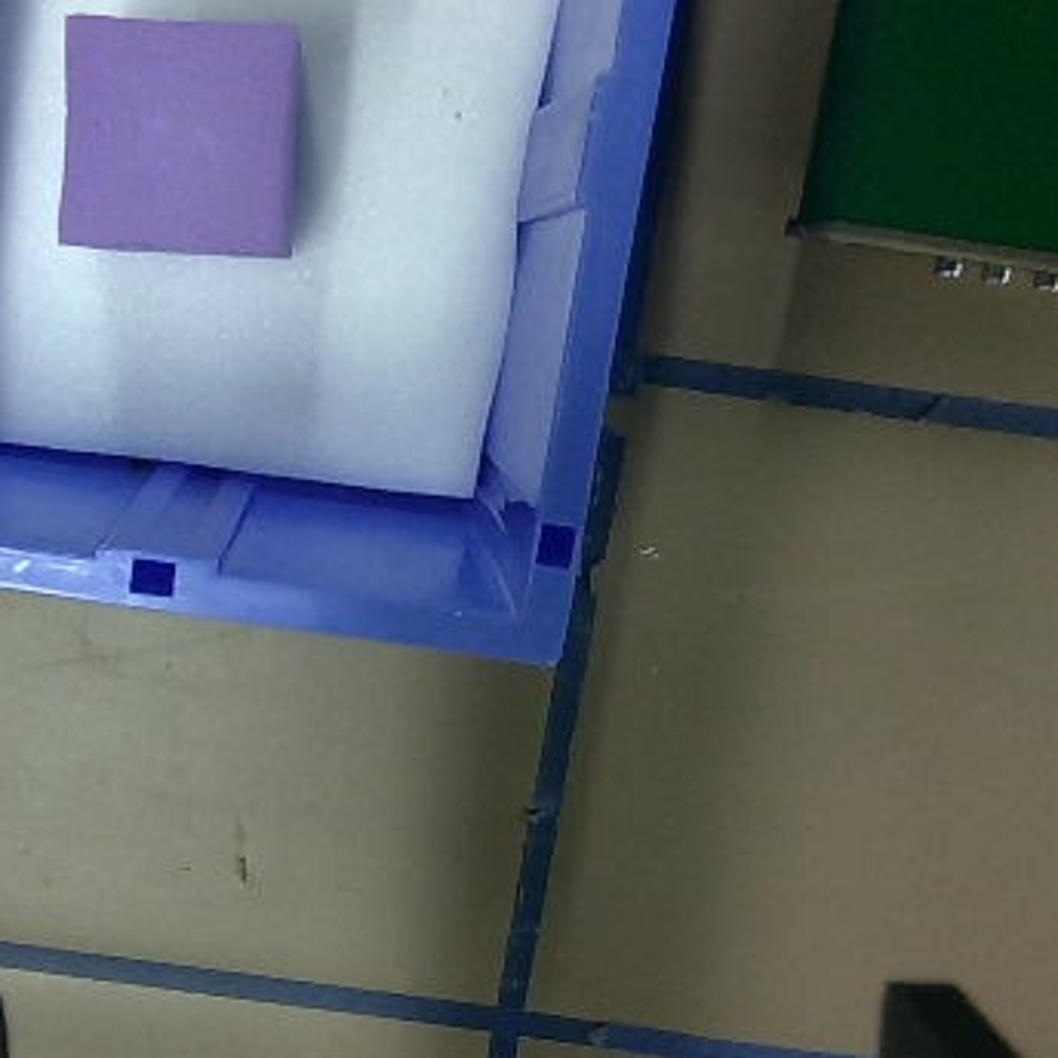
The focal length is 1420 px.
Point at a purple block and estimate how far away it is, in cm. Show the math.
Pixel: (182, 133)
Endpoints: (65, 132), (298, 141)
Span in the image = √((298 - 65)² + (141 - 132)²) = 233 px
Physical span ≈ 6.0 cm
Distance = focal length × physical span / span in the image = 1420 × 6.0 / 233 = 36.6 cm
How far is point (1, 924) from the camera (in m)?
0.506
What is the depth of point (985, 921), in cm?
49.5
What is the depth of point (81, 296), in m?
0.429
